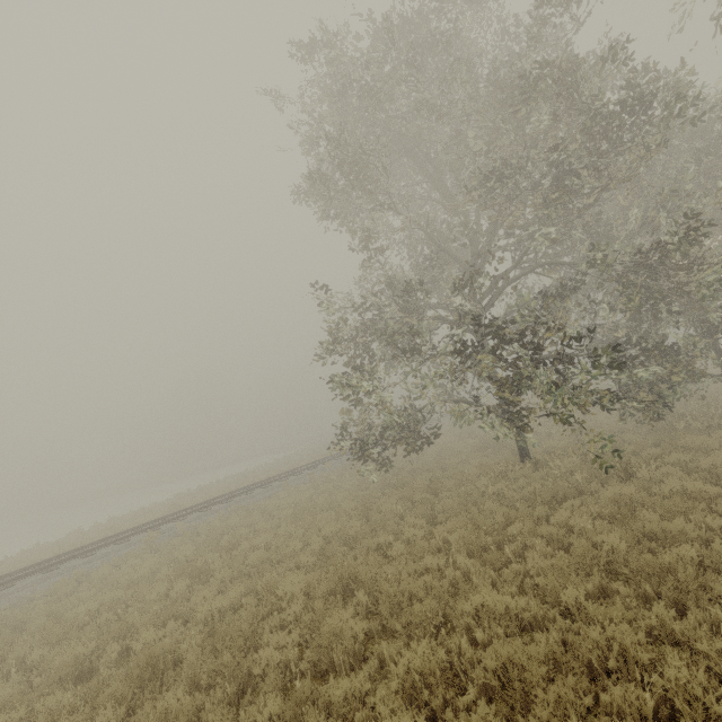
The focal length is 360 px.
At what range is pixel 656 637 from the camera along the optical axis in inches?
186

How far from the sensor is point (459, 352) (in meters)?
8.79

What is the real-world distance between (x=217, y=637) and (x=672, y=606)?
7278 mm

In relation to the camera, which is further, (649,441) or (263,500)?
(263,500)

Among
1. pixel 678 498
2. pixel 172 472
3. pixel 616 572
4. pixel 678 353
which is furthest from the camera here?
pixel 172 472

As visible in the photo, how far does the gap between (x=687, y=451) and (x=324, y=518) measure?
1142cm

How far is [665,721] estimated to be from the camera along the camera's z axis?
3.65 meters

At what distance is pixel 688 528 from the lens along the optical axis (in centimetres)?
659

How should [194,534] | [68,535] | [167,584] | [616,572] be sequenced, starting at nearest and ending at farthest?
[616,572], [167,584], [194,534], [68,535]

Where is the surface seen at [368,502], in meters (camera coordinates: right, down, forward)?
(0.28, 5.47, 13.94)

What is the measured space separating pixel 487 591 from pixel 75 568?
15.8 metres

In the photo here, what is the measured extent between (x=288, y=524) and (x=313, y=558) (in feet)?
13.6

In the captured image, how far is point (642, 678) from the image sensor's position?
165 inches

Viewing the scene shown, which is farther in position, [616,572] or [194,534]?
[194,534]

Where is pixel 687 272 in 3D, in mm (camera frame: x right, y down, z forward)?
(8142, -2208, 9000)

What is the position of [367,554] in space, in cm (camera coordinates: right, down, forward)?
(16, 486, 906)

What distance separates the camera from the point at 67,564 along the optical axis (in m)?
14.2

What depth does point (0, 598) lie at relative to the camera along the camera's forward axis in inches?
485

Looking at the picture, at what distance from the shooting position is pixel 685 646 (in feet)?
13.8

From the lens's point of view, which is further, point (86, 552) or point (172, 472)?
point (172, 472)

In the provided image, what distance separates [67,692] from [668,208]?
1906 cm
